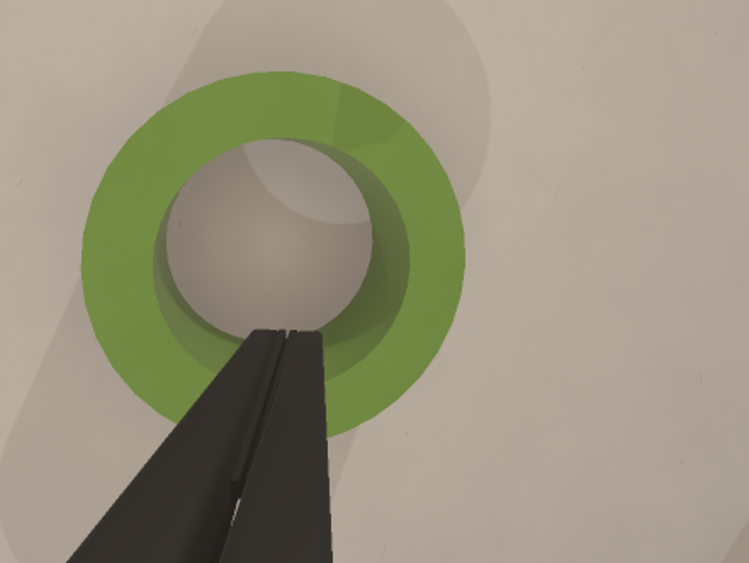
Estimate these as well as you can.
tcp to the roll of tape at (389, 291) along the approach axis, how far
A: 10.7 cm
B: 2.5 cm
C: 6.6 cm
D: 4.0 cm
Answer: C: 6.6 cm
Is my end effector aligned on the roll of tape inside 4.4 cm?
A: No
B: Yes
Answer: B: Yes
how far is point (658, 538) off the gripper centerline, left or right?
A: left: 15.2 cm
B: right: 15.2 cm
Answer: B: right: 15.2 cm
